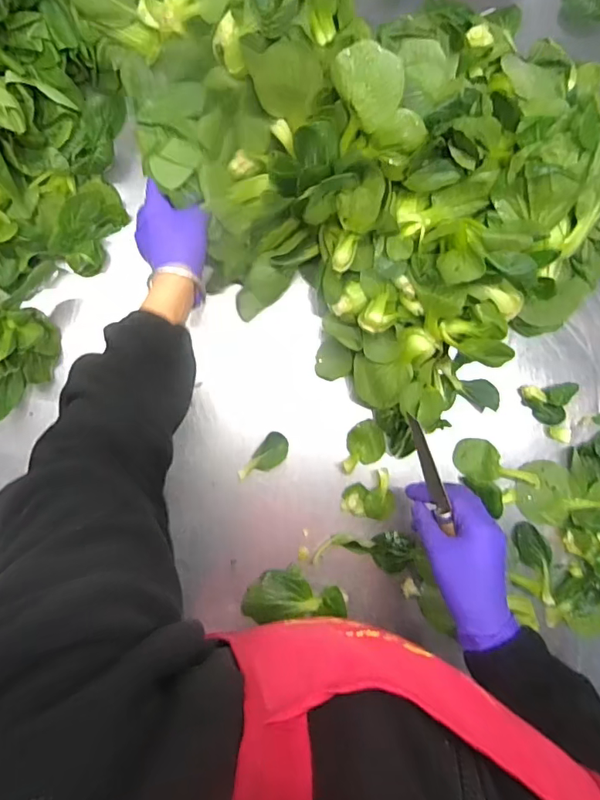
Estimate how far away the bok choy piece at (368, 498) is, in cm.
60.4
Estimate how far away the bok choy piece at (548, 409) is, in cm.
62.7
